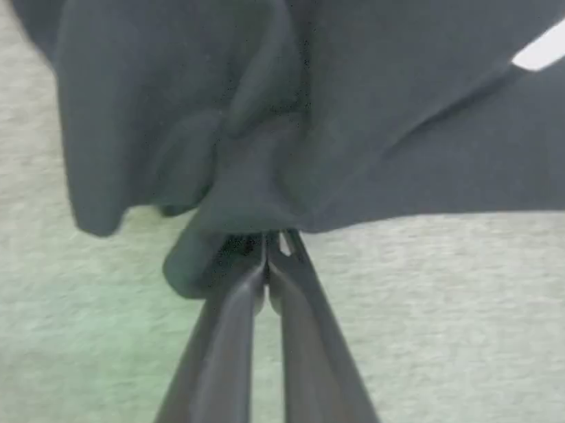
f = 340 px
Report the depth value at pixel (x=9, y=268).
10.2 cm

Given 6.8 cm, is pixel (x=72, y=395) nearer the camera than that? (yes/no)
no

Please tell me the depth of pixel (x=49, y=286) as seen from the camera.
10.4 cm

